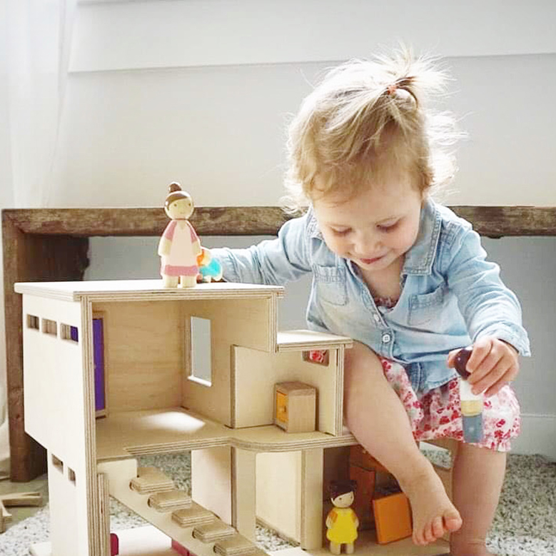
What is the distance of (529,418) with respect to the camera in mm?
1450

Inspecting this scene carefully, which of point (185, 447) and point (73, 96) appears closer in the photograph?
point (185, 447)

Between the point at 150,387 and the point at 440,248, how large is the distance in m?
0.42

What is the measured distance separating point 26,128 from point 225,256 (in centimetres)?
52

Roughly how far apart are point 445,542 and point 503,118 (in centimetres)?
76

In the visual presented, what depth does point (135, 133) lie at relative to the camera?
4.92ft

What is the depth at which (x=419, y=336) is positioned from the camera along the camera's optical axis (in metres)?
1.01

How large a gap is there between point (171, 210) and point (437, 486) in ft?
1.40

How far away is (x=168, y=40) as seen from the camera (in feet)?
4.84

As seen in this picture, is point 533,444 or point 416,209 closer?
point 416,209

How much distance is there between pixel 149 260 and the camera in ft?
5.06

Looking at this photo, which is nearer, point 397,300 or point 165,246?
point 165,246

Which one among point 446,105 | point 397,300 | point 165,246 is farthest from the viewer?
point 446,105

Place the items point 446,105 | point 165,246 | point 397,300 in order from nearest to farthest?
point 165,246 → point 397,300 → point 446,105

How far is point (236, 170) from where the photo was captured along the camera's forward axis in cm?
147

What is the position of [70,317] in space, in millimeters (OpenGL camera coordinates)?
(-206, -39, -775)

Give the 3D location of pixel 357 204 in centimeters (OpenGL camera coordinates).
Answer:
(9, 8, -88)

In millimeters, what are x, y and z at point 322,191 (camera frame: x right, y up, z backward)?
(51, 99, -898)

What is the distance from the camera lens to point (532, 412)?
1458 mm

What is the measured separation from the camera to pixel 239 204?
147cm

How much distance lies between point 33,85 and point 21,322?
1.41 feet

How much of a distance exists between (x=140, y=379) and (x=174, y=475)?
13.4 inches

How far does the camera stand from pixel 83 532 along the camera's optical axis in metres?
0.77
